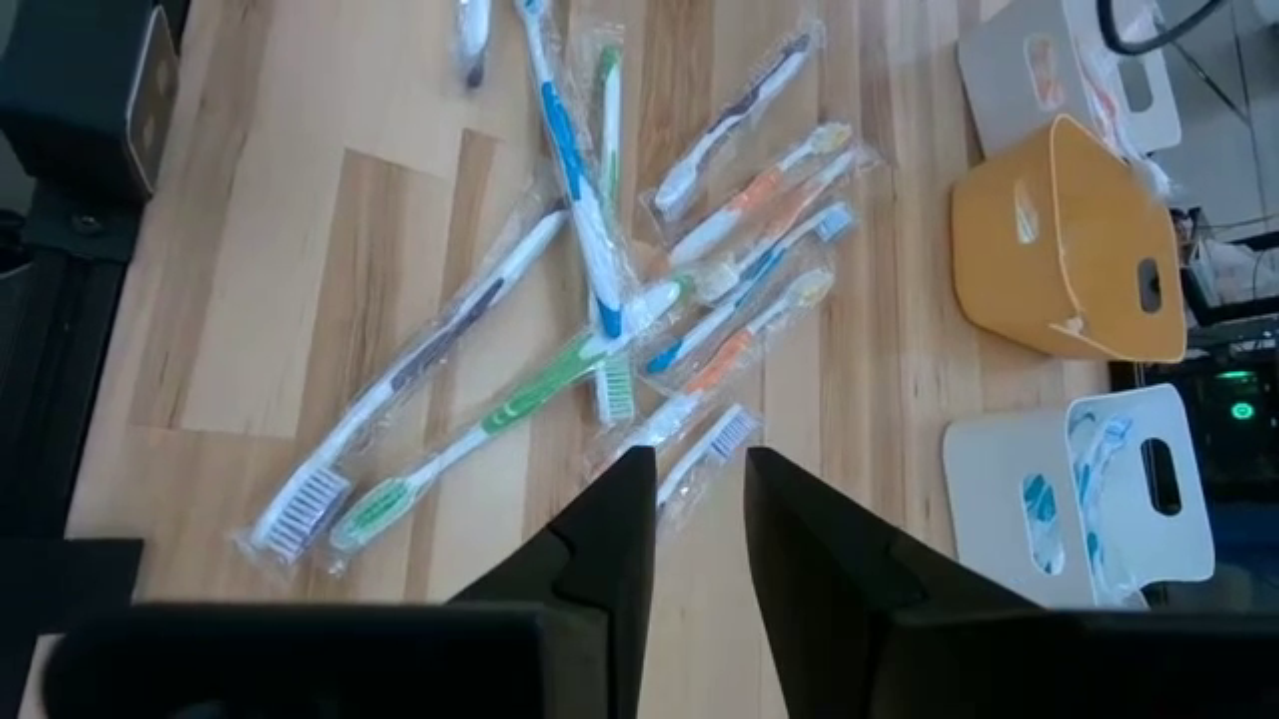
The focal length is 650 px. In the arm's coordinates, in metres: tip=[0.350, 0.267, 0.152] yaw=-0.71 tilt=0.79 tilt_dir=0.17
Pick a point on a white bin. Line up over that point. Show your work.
White bin: at (1002, 448)
Going straight down, the gripper lands at: (434, 490)
Error right in the picture: about 0.336 m
Error up in the picture: about 0.030 m
Picture right, in the arm's axes = (cos(yaw), sin(yaw)) = (cos(-0.71), sin(-0.71)) = (0.758, -0.652)
Picture up, in the arm's axes = (-sin(yaw), cos(yaw)) = (0.652, 0.758)
Move = error right * picture right + error up * picture up = 0.336 * (0.758, -0.652) + 0.030 * (0.652, 0.758) = (0.274, -0.196) m
Goal = tip + move = (0.350, 0.267) + (0.274, -0.196) = (0.624, 0.071) m
Distance to move = sqrt(0.274^2 + (-0.196)^2) = 0.337 m
Lined up already (within 0.02 m)? 0.337 >= 0.02, so no
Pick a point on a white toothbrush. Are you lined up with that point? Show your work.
White toothbrush: at (676, 190)
Going straight down, the gripper lands at: (434, 490)
Error right in the picture: about 0.104 m
Error up in the picture: about 0.146 m
Picture right, in the arm's axes = (cos(yaw), sin(yaw)) = (cos(-0.71), sin(-0.71)) = (0.758, -0.652)
Picture up, in the arm's axes = (-sin(yaw), cos(yaw)) = (0.652, 0.758)
Move = error right * picture right + error up * picture up = 0.104 * (0.758, -0.652) + 0.146 * (0.652, 0.758) = (0.174, 0.043) m
Goal = tip + move = (0.350, 0.267) + (0.174, 0.043) = (0.524, 0.310) m
Distance to move = sqrt(0.174^2 + 0.043^2) = 0.179 m
Lined up (within 0.02 m)? 0.179 >= 0.02, so no
